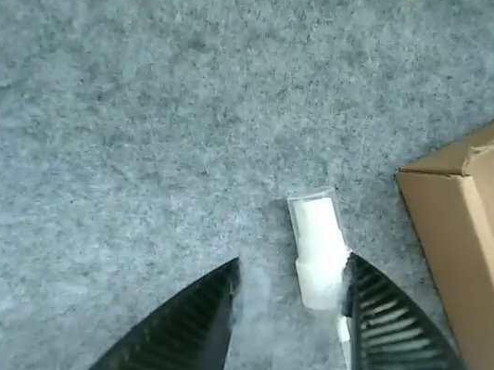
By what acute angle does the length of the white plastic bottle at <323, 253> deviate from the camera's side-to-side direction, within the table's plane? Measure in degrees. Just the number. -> 88
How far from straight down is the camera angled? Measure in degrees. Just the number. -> 12
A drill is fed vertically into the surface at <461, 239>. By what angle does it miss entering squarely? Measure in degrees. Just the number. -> 88
